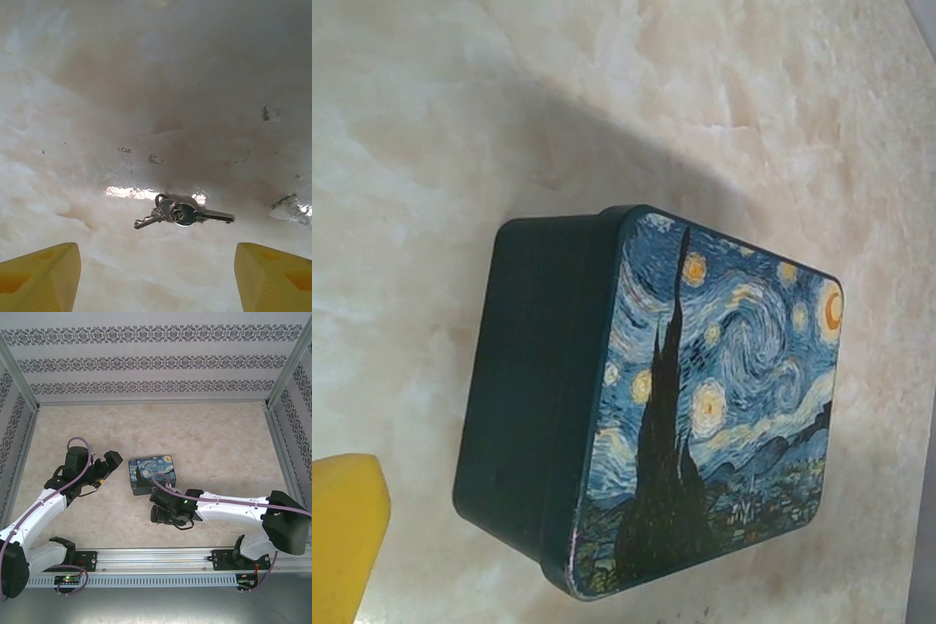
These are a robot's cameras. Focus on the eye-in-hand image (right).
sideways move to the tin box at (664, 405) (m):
0.003 left
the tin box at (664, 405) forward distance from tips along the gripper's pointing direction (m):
0.093
